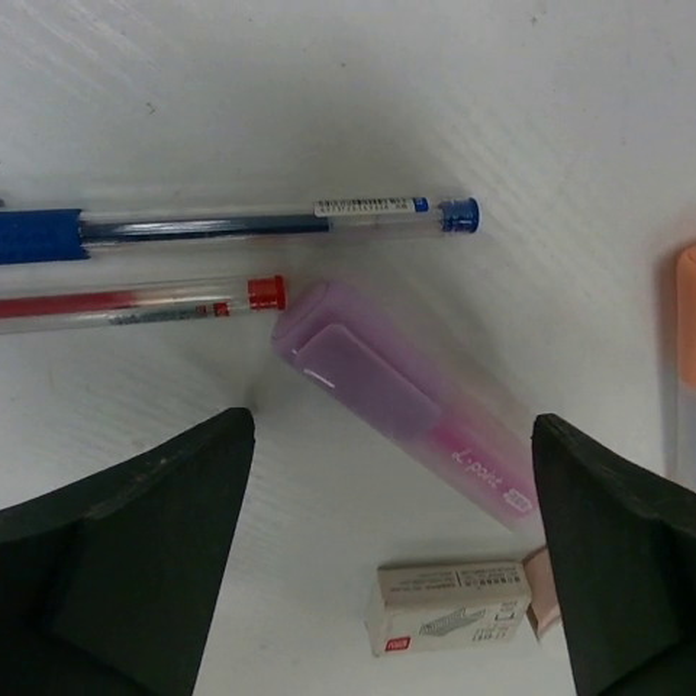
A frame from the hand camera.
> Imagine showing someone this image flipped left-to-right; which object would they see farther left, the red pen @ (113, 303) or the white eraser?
The white eraser
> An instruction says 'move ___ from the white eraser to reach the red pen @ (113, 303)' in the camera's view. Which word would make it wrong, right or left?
Right
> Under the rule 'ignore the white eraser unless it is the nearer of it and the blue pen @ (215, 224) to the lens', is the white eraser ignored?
Yes
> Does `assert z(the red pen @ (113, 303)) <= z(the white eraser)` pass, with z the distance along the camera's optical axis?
Yes
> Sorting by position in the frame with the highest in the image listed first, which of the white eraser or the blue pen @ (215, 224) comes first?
The blue pen
